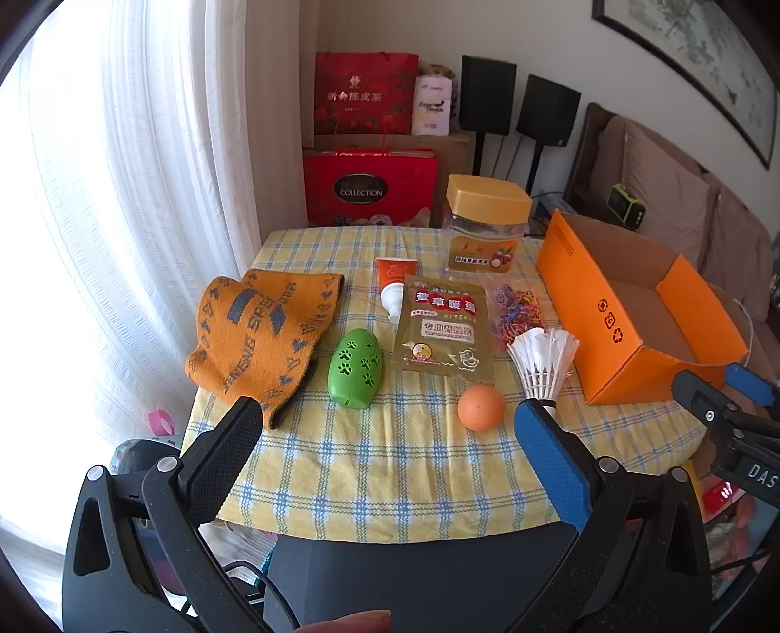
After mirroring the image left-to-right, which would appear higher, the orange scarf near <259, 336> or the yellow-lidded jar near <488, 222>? the yellow-lidded jar
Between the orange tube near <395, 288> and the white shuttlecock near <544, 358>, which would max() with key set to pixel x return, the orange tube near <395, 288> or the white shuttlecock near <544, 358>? the white shuttlecock
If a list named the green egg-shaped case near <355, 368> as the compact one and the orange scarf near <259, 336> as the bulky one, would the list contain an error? no
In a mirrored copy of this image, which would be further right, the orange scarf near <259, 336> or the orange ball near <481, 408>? the orange scarf
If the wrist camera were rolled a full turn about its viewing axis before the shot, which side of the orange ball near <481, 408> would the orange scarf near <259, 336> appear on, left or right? left
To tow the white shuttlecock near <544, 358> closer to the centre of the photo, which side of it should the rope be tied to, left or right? left
